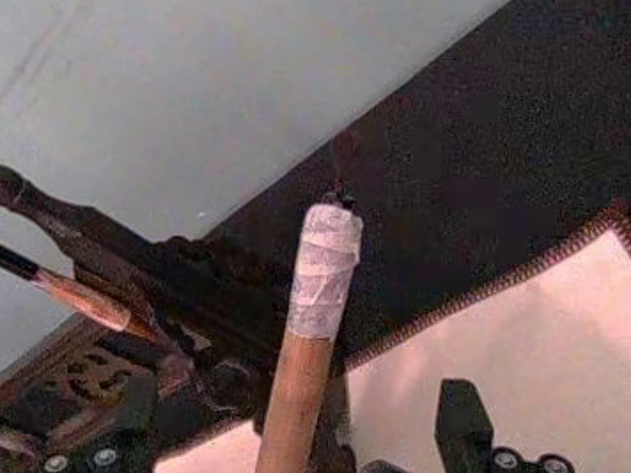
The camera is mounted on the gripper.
(1) Please verify whether the lens is less than 0.5 m from the spot at pixel column 66, row 215.
Solution: yes
(2) What's the camera depth reading for the spot at pixel column 364, row 257?
Solution: 0.337 m
(3) in the picture how much farther away the spot at pixel column 385, row 15 is than the spot at pixel column 550, row 185
Solution: 0.080 m
(4) Estimate how far from the lens the spot at pixel column 114, row 100 is.
Solution: 0.391 m
(5) how far the spot at pixel column 114, row 100 from the spot at pixel column 491, row 139
Solution: 0.213 m
(6) Range to the spot at pixel column 256, row 80?
Solution: 0.383 m
